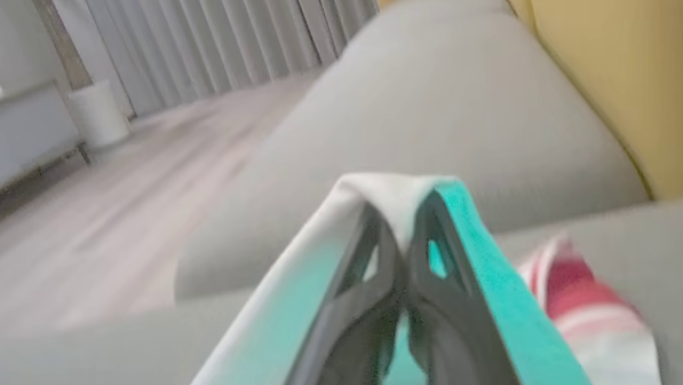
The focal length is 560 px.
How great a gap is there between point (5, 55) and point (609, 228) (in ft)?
11.989

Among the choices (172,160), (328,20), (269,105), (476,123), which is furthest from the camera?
(328,20)

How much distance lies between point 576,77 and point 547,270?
70.2 cm

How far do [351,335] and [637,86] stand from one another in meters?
0.560

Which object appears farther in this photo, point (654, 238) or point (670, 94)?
point (670, 94)

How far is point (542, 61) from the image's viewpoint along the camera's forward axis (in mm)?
922

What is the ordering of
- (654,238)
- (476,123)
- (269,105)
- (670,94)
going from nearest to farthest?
(654,238), (670,94), (476,123), (269,105)

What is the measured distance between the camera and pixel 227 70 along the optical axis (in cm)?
397.9

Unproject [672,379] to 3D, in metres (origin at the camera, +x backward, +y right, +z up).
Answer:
(-0.234, 0.143, -0.082)

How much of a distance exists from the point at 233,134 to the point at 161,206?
2.521ft

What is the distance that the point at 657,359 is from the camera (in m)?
0.244

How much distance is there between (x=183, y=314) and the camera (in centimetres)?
46.6

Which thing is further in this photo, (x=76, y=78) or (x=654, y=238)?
(x=76, y=78)

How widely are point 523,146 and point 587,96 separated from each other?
28.6 cm

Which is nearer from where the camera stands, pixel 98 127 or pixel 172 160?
pixel 172 160

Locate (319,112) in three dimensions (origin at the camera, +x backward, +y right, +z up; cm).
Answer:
(-99.6, -3.7, 14.0)

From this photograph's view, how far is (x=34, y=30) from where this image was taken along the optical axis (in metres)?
3.526

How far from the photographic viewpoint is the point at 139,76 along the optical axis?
4.108m

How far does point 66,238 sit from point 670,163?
208.6cm

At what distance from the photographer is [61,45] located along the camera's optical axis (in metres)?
3.454

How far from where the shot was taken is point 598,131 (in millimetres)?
619

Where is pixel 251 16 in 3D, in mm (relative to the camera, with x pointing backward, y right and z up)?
(-3789, -598, 1175)

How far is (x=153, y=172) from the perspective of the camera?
8.516ft
